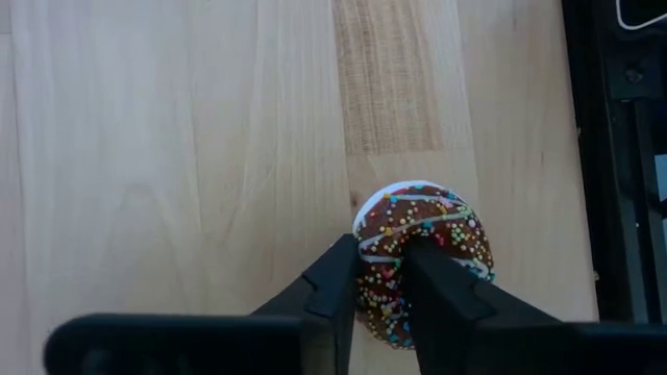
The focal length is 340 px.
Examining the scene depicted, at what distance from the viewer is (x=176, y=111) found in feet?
0.349

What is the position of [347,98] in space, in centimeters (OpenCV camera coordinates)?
(0.4, -3.3, 12.0)

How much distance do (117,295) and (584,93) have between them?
0.191 metres

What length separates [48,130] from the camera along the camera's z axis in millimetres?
98

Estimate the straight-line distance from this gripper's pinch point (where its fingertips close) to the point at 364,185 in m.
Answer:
0.023

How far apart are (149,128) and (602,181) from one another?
0.174 m

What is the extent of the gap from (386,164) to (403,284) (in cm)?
4.7

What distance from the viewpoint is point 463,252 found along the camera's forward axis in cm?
10.0

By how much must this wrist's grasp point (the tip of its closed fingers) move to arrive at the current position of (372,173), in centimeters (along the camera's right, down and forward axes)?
(0.3, -2.5, 1.0)

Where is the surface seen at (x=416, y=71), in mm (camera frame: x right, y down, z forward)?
(30, -45, 127)

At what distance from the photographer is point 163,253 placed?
0.102 meters

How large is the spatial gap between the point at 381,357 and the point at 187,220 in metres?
0.079

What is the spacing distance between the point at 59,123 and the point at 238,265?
0.067m

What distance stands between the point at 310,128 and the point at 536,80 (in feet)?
0.324

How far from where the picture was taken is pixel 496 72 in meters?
0.135

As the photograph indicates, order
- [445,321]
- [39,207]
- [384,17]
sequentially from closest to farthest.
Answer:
[445,321], [39,207], [384,17]

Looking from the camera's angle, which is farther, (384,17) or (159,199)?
(384,17)

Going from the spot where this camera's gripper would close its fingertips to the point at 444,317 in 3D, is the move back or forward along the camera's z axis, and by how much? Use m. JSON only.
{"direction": "back", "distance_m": 0.045}

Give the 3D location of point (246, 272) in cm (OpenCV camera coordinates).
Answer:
(-2.9, 2.6, 10.7)

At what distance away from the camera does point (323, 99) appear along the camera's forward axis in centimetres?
11.8

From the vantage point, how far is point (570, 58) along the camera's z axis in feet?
0.478

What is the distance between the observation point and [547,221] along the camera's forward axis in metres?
0.135

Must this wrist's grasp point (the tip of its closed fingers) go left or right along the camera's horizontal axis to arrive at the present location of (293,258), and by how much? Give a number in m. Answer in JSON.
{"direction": "left", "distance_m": 0.024}

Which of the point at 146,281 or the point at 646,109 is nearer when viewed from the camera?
the point at 146,281

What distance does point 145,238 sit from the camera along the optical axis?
0.332 feet

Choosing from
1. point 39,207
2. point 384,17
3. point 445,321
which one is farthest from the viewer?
point 384,17

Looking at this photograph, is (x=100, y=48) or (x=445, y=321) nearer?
(x=445, y=321)
